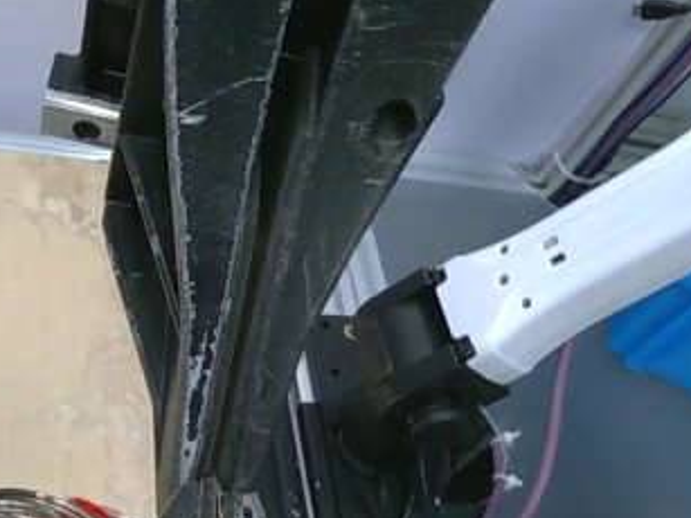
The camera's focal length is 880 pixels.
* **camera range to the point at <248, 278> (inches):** 5.9
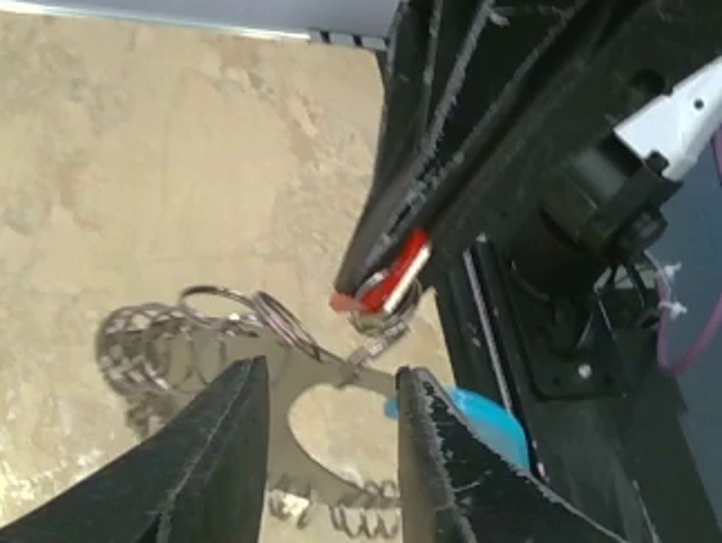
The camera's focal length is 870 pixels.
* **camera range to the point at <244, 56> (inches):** 27.4
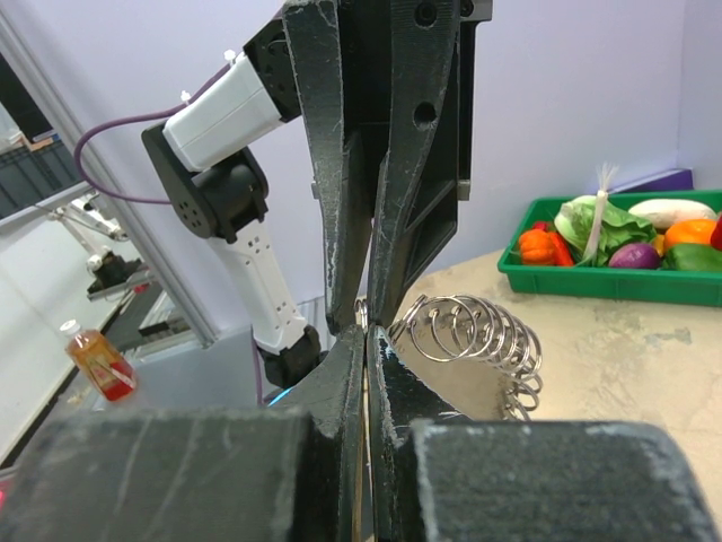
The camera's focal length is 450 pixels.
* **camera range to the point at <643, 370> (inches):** 22.4
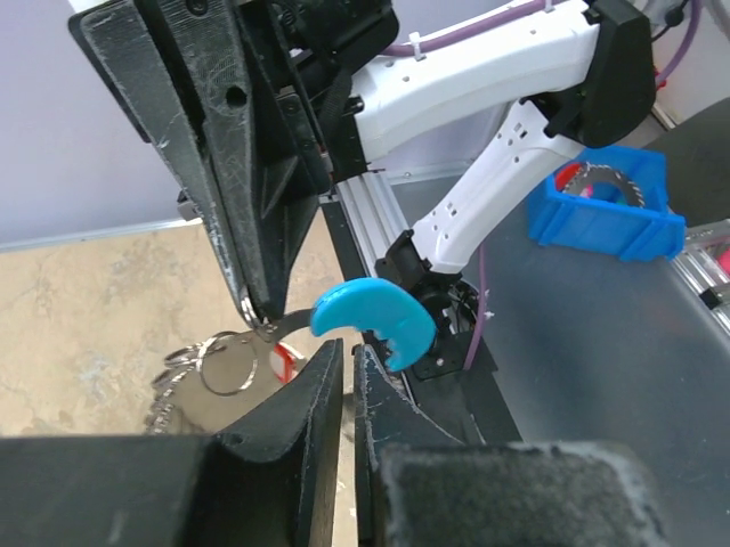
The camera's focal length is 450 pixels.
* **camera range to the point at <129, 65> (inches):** 6.2
